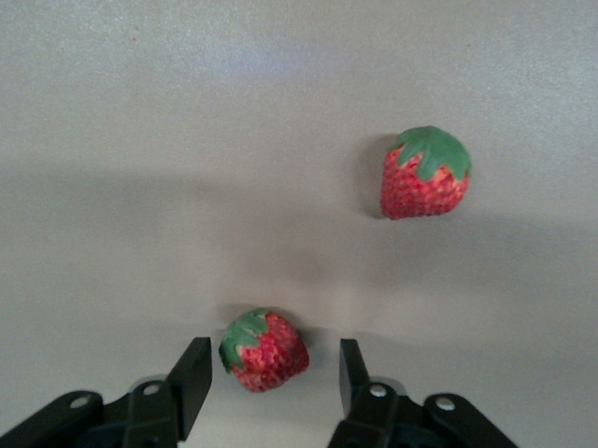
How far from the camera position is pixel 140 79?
13.9 cm

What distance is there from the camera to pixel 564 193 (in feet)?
0.479

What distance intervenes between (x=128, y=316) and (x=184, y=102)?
0.325 feet

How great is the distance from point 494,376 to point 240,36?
0.184 metres

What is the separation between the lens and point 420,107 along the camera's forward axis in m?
0.139

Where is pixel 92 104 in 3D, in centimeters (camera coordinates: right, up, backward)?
(-8.3, 4.8, -14.2)

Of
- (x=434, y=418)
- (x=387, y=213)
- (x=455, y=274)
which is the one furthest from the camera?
(x=455, y=274)

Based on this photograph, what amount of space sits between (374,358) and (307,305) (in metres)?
0.041

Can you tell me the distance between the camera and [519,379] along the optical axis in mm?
168

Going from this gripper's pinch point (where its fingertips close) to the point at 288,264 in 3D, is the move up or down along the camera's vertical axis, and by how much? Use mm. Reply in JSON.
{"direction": "up", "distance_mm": 43}

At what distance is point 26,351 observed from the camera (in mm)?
170

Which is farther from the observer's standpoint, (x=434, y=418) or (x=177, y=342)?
(x=177, y=342)

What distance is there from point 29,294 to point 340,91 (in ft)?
0.537

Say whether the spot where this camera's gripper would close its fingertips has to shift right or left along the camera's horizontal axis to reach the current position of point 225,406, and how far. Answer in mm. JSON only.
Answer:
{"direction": "left", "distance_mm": 26}

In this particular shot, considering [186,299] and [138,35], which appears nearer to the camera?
[138,35]

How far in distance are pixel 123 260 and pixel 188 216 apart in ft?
0.120

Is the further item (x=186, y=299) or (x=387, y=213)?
(x=186, y=299)

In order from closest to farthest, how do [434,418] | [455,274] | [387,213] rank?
1. [434,418]
2. [387,213]
3. [455,274]

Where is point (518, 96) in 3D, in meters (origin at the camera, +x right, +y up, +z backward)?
(0.083, 0.050, -0.137)

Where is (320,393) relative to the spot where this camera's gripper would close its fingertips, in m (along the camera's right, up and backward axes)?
(0.020, -0.021, -0.008)

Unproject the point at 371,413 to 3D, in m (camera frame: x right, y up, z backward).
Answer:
(0.020, -0.054, -0.103)

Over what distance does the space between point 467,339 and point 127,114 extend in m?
0.175

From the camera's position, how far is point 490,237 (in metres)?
0.151

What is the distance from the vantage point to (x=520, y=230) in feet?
0.493

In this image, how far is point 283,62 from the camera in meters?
0.137

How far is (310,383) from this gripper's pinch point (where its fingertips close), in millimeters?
23

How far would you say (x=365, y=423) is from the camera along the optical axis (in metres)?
0.095
